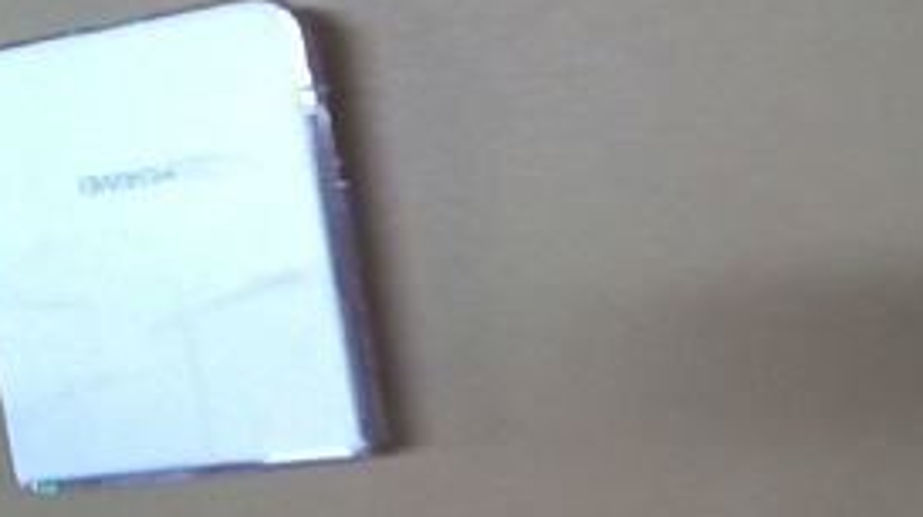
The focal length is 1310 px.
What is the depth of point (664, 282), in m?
0.24
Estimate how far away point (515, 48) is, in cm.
24.4
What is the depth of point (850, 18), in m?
0.23
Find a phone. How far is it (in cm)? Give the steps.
Position in the image: (150, 170)
Edges: (127, 26), (201, 469)
Span in the image = √((201 - 127)² + (469 - 26)²) = 449 px
Physical span ≈ 8.4 cm
Depth = focal length × physical span / span in the image = 1310 × 8.4 / 449 = 24.5 cm
